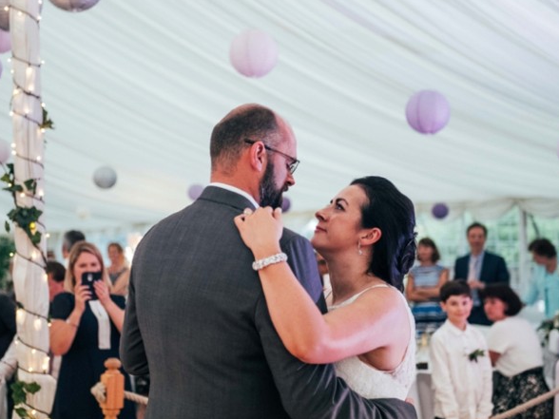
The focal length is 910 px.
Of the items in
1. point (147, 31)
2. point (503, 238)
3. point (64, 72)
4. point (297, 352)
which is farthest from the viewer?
point (503, 238)

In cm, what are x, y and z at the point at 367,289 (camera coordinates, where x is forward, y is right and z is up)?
(181, 17, -16)

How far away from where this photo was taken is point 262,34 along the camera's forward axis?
578cm

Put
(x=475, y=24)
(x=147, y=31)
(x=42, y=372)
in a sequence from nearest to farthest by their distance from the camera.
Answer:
(x=42, y=372), (x=475, y=24), (x=147, y=31)

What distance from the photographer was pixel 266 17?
6.51m

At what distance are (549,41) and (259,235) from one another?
4.54 meters

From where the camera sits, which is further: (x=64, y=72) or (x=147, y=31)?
(x=64, y=72)

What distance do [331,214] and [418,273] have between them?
17.5 feet

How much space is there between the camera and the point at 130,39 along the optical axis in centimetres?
743

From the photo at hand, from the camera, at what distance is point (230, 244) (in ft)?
5.57

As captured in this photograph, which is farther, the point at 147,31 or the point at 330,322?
the point at 147,31

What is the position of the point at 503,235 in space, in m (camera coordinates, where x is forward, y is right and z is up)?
(12.30, 3.02, -0.35)

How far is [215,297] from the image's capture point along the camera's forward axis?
65.4 inches

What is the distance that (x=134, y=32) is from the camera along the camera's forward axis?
23.9ft

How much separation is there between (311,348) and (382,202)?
43 centimetres

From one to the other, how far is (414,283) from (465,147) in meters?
2.14

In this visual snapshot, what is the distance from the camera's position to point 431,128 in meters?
6.12

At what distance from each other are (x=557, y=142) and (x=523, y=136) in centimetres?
30

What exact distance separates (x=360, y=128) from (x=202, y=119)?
1586 millimetres

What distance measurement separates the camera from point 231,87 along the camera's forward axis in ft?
25.9

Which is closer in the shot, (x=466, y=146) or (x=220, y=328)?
(x=220, y=328)

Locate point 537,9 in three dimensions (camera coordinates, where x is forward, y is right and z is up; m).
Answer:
(5.28, 1.50, 1.16)

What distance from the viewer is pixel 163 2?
6.65 meters
